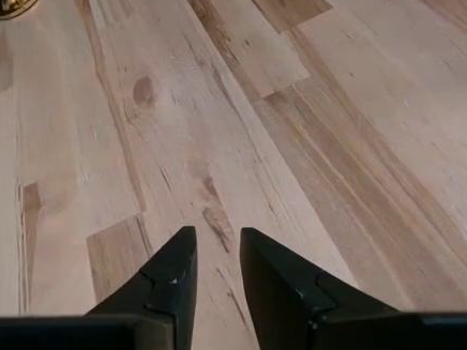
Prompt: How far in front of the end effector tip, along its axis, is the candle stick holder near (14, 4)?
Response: Estimated 0.355 m.

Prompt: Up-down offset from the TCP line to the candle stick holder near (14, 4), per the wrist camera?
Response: Jog 0.111 m up.

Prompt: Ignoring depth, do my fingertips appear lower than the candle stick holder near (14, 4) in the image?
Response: Yes.

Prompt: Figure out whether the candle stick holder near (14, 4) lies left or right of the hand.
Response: I'm going with left.

